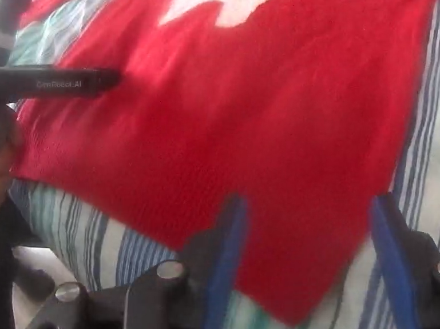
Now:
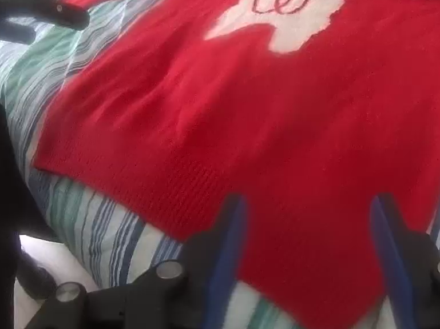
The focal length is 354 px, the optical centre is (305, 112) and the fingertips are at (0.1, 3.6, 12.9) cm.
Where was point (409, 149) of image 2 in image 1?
[362, 110]
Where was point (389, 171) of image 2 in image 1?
[341, 135]
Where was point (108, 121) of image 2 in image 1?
[72, 121]
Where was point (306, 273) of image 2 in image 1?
[263, 252]
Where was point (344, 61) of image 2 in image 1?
[291, 27]
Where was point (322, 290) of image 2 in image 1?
[281, 268]
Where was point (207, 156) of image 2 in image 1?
[162, 142]
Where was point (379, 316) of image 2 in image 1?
[343, 294]
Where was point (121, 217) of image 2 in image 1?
[88, 214]
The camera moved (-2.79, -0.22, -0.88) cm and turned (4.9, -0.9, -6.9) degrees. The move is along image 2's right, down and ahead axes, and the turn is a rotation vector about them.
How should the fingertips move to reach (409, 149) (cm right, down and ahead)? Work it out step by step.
In image 1: (362, 110)
Lens distortion: too large to triangulate
Estimated depth: about 19.9 cm
Right of the camera: about 6.1 cm
Down from the camera: about 2.2 cm
From the fingertips = (right, down, depth) - fingertips = (6.1, 2.2, 19.9) - (0.1, 3.6, 12.9) = (6.0, -1.4, 7.0) cm
Would the fingertips close on that exact spot? no
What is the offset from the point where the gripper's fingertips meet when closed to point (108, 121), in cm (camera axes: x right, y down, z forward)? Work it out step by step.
In image 1: (72, 121)
Lens distortion: too large to triangulate
Estimated depth: about 25.6 cm
Right of the camera: about -16.0 cm
Down from the camera: about 0.7 cm
From the fingertips = (right, down, depth) - fingertips = (-16.0, 0.7, 25.6) - (0.1, 3.6, 12.9) = (-16.1, -2.9, 12.7) cm
Would the fingertips close on that exact spot? no
